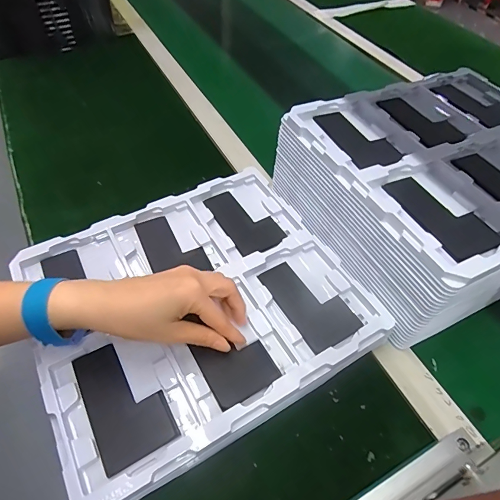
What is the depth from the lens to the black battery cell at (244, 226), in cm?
45.7
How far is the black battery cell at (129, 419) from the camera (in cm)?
33.0
